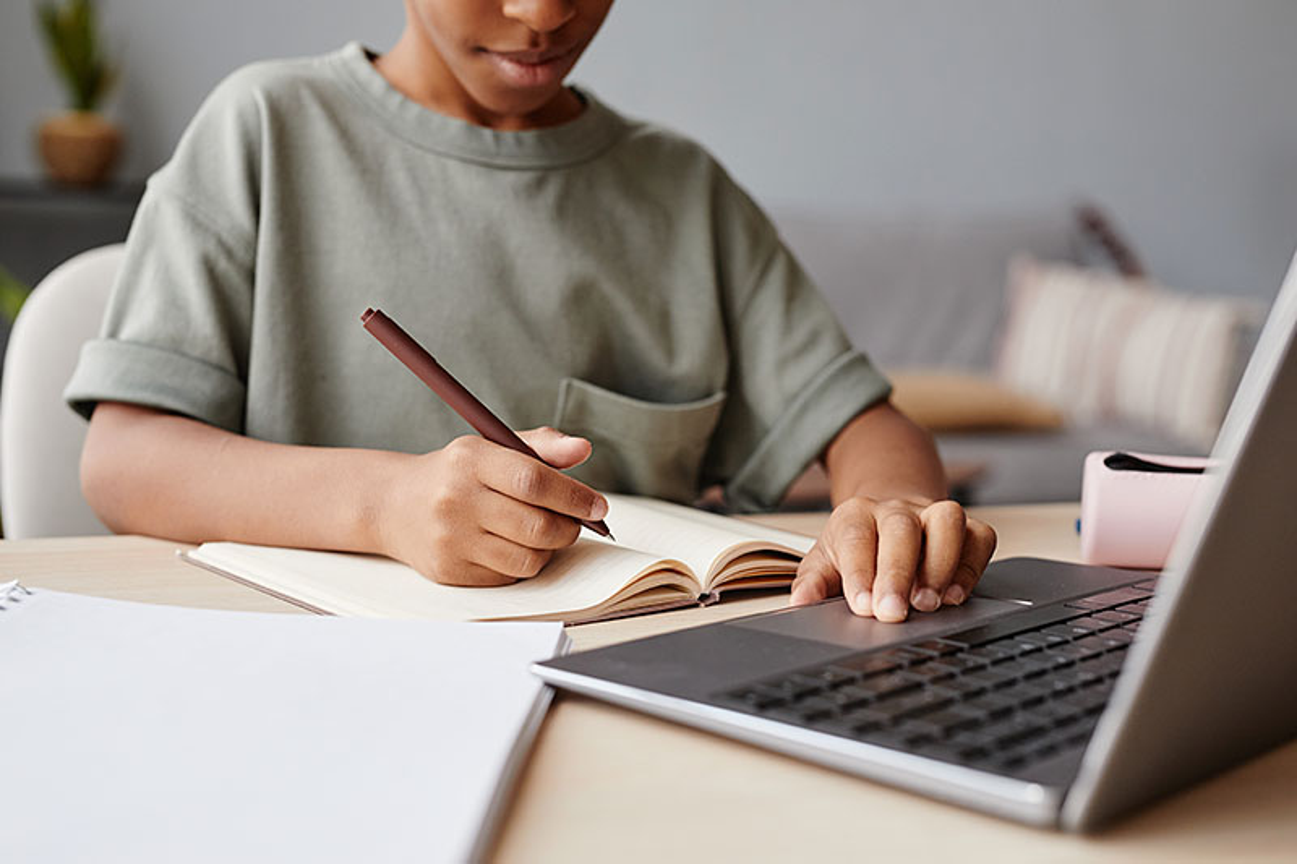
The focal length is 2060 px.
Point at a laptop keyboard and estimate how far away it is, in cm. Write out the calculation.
Position in the image: (970, 688)
Opposite edges: (717, 701), (1122, 662)
Size in the image = √((1122 − 717)² + (701 − 662)²) = 407 px
Real size ≈ 13.9 cm
Depth = focal length × real size / size in the image = 2060 × 13.9 / 407 = 70.4 cm
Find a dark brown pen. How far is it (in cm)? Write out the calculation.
Position in the image: (451, 391)
Opposite edges: (367, 313), (613, 537)
Size in the image = √((613 − 367)² + (537 − 313)²) = 333 px
Real size ≈ 14.5 cm
Depth = focal length × real size / size in the image = 2060 × 14.5 / 333 = 89.7 cm
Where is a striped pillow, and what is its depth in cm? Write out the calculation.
Position in the image: (1124, 349)
Opposite edges: (1007, 320), (1237, 378)
Size in the image = √((1237 − 1007)² + (378 − 320)²) = 237 px
Real size ≈ 34.1 cm
Depth = focal length × real size / size in the image = 2060 × 34.1 / 237 = 296.4 cm
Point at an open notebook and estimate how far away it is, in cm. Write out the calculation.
Position in the image: (560, 592)
Opposite edges: (195, 563), (813, 543)
Size in the image = √((813 − 195)² + (563 − 543)²) = 618 px
Real size ≈ 27.1 cm
Depth = focal length × real size / size in the image = 2060 × 27.1 / 618 = 90.3 cm
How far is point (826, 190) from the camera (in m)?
3.34
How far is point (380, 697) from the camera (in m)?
0.71
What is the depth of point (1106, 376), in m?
2.97
